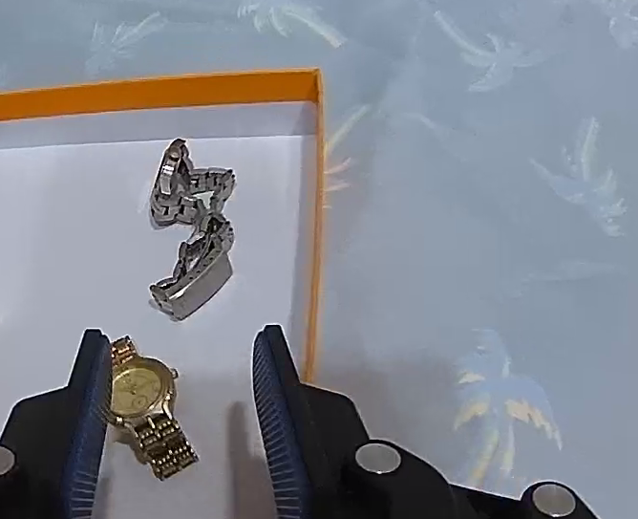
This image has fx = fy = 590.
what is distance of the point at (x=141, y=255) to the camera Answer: 201 millimetres
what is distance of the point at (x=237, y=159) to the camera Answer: 226 millimetres
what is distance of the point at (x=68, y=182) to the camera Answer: 225 millimetres
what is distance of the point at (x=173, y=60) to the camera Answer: 264 millimetres
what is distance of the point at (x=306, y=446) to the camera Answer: 88 millimetres
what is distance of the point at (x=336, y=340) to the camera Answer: 179 millimetres
